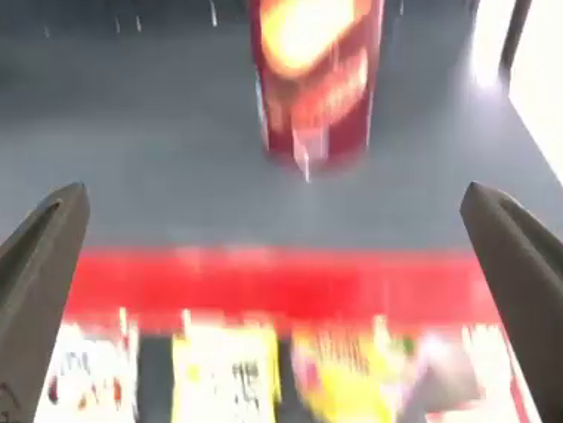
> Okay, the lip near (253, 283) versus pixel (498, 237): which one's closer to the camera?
pixel (498, 237)
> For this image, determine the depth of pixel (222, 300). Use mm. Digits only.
287
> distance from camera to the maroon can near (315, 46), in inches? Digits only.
10.3
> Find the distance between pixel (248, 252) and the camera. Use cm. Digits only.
27.5
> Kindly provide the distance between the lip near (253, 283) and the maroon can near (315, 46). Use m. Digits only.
0.136
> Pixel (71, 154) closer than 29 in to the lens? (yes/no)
Yes.
